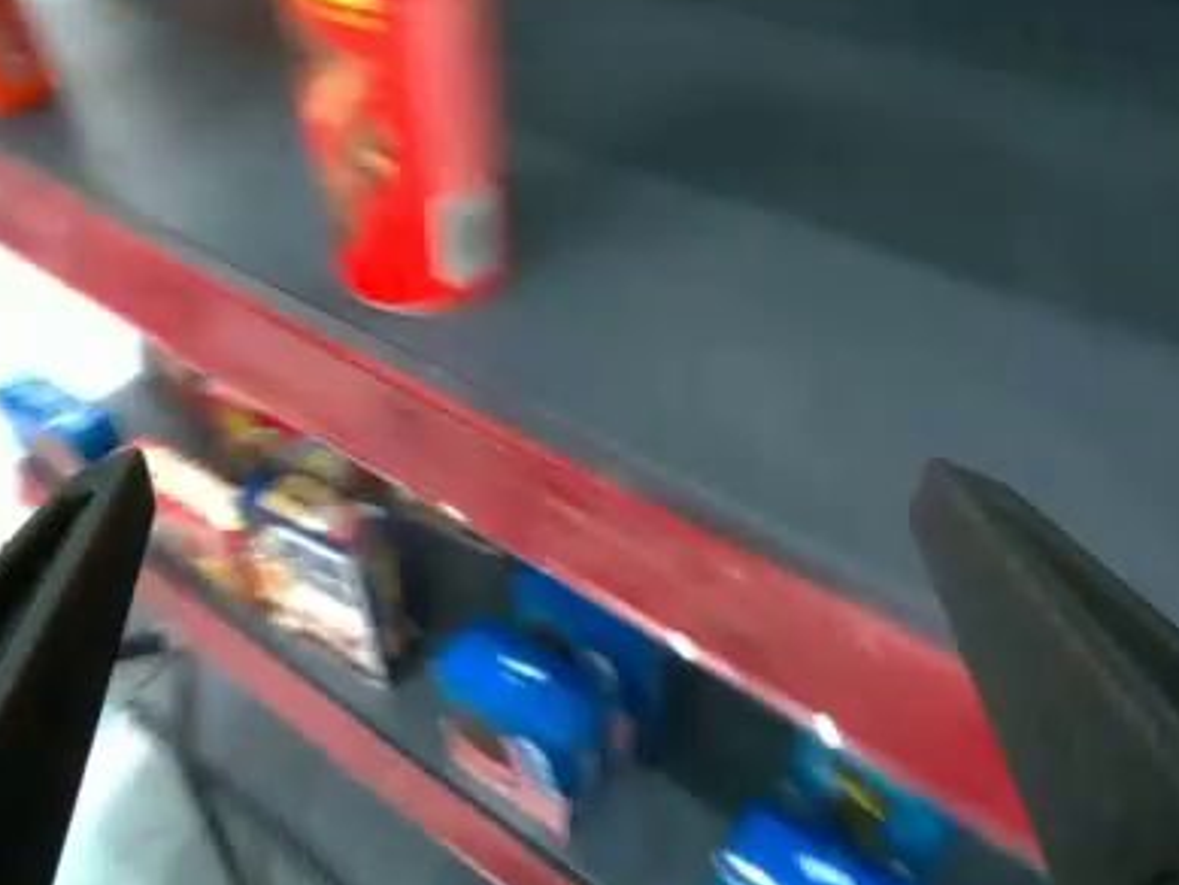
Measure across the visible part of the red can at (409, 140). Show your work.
Real span ≈ 6.3 cm
Edge pixels: (306, 144), (497, 137)
Apparent span = √((497 - 306)² + (144 - 137)²) = 191 px
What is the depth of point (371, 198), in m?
0.325
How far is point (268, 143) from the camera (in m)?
0.441
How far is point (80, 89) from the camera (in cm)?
49.3
